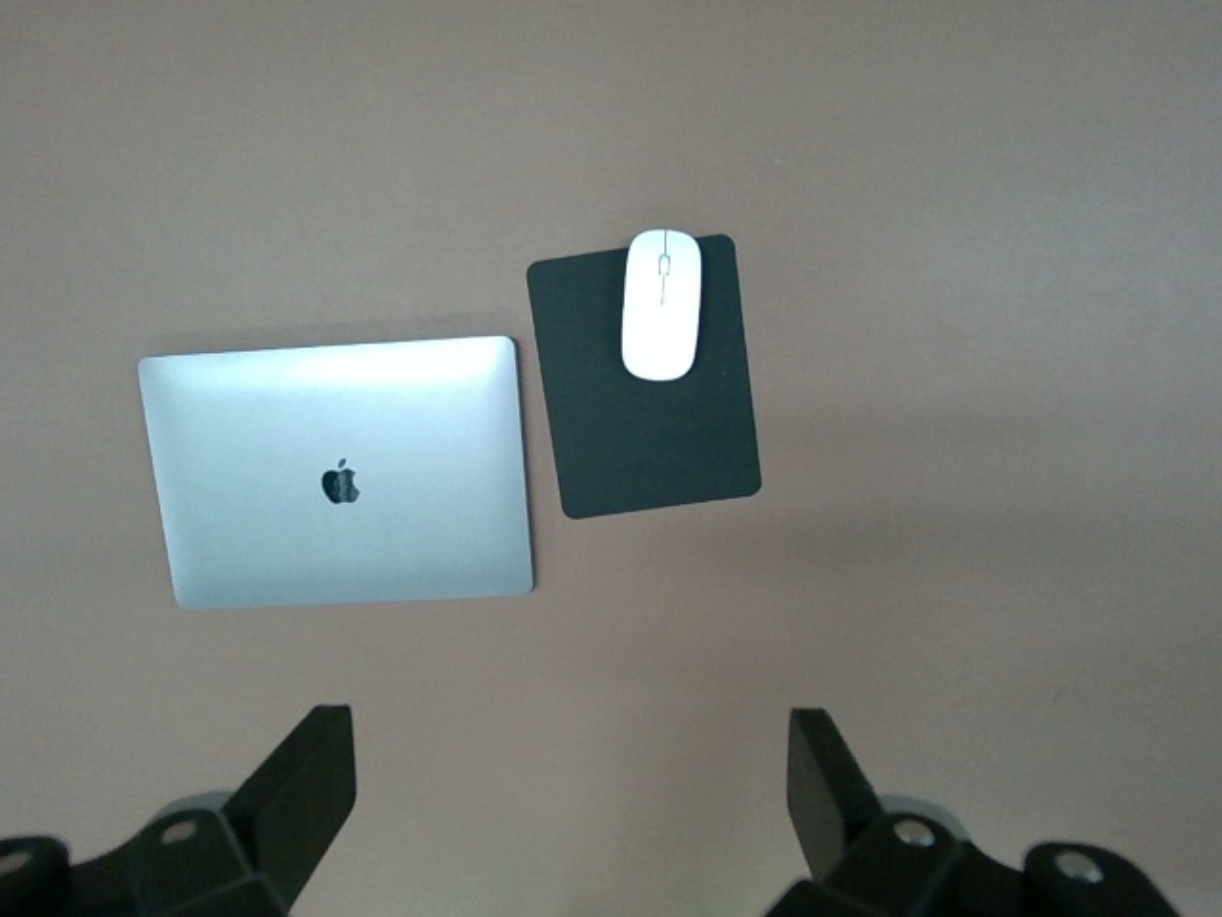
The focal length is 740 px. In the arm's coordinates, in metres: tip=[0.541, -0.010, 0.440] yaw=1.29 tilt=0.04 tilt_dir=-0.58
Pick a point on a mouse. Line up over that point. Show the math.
Mouse: pixel (659, 333)
Going straight down, the gripper lands at: (611, 473)
Error right in the picture ≈ 0.039 m
Error up in the picture ≈ 0.110 m
Picture right, in the arm's axes = (cos(yaw), sin(yaw)) = (cos(1.29), sin(1.29)) = (0.277, 0.961)
Picture up, in the arm's axes = (-sin(yaw), cos(yaw)) = (-0.961, 0.277)
Move = error right · picture right + error up · picture up = 0.039 · (0.277, 0.961) + 0.110 · (-0.961, 0.277) = (-0.095, 0.068) m
Goal = tip + move = (0.541, -0.010) + (-0.095, 0.068) = (0.446, 0.058) m
Length of the move = √((-0.095)² + 0.068²) = 0.117 m
Lined up before moving (within 0.02 m)? 0.117 ≥ 0.02, so no
